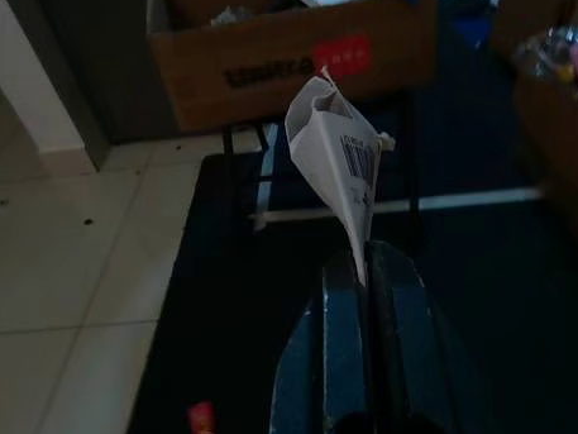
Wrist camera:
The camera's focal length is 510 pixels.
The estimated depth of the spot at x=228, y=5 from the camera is 1056 millimeters.
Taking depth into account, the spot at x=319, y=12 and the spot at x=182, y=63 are 232 millimeters apart.
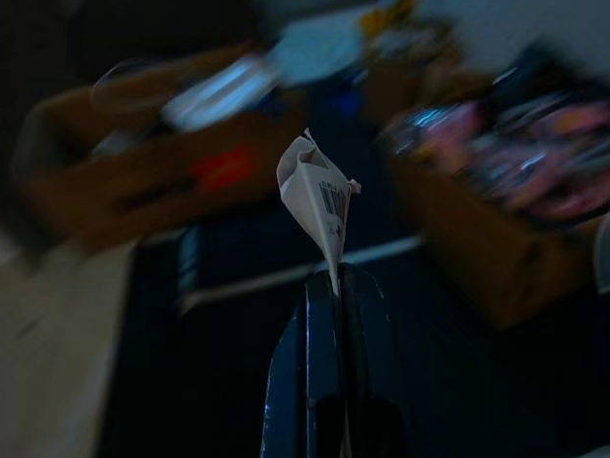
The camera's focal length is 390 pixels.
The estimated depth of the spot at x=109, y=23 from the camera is 883 millimeters.
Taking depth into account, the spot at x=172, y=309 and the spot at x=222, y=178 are 556 millimeters apart.
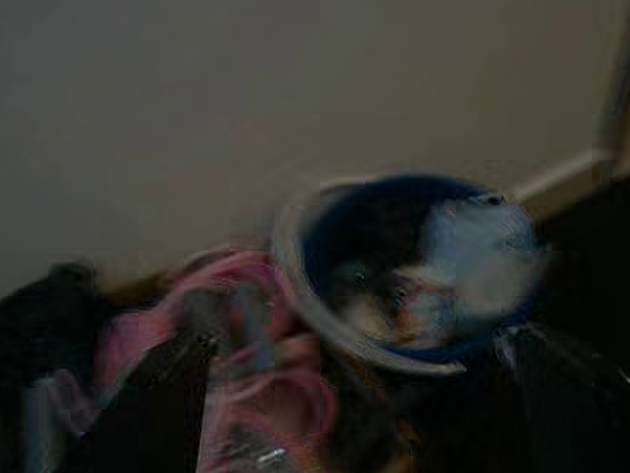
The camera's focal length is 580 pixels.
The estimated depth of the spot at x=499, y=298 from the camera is 728 millimeters.
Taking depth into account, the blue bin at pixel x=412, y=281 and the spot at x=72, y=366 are 444 millimeters apart.
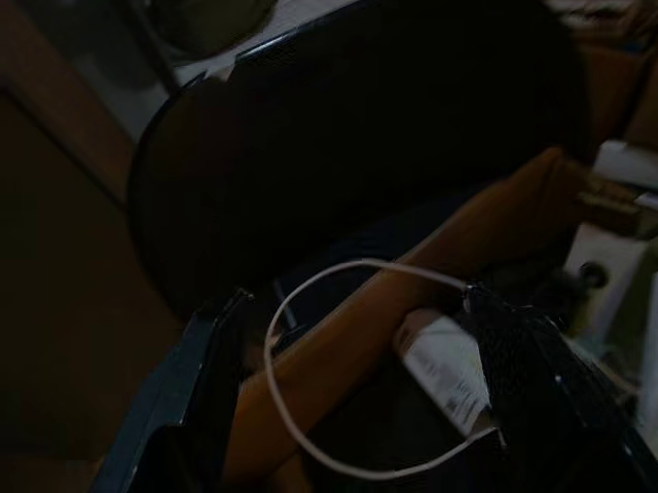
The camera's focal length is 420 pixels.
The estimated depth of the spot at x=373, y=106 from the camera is 327 millimeters.
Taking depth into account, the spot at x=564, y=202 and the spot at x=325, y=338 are 259 millimeters apart.
